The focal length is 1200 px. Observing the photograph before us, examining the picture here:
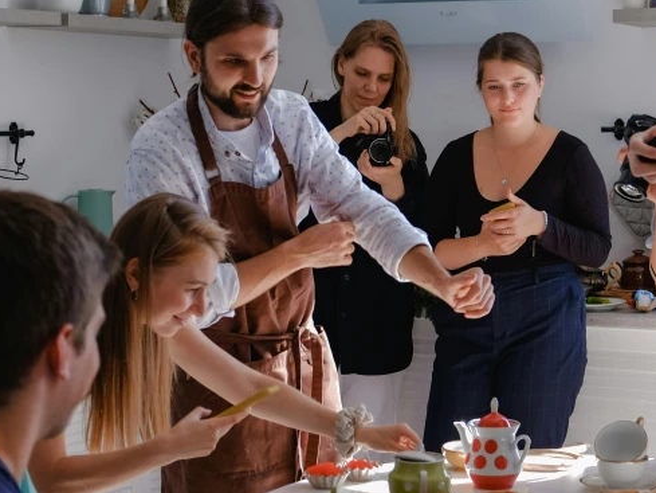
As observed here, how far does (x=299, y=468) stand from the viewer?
2.34 meters

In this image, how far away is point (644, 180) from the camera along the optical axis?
2.29 metres

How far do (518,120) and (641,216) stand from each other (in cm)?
96

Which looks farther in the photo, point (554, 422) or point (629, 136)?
point (554, 422)

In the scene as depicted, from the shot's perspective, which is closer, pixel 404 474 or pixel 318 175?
pixel 404 474

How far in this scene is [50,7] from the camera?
3895mm

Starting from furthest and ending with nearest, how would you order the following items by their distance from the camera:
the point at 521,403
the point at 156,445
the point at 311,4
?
the point at 311,4
the point at 521,403
the point at 156,445

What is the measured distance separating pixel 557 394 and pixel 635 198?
33.1 inches

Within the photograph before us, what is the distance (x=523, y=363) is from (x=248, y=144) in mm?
1127

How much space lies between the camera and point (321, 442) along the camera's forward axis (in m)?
2.41

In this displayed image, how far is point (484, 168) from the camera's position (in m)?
3.38

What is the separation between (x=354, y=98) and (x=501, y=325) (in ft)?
2.63

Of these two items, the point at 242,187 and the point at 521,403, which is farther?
the point at 521,403

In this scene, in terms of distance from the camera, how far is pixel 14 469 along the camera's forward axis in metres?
1.08

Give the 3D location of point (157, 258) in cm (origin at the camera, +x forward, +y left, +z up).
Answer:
(195, 28, -2)

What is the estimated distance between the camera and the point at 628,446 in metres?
2.07

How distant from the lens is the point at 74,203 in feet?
13.9

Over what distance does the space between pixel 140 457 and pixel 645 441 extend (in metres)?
0.90

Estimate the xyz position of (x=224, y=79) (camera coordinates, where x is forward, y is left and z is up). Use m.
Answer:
(2.42, 0.21, 0.33)

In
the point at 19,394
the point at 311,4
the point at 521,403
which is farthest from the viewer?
the point at 311,4

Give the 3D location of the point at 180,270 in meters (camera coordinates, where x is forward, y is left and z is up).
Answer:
(1.96, 0.24, -0.04)

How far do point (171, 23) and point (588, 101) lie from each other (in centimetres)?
150

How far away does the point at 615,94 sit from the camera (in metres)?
4.13
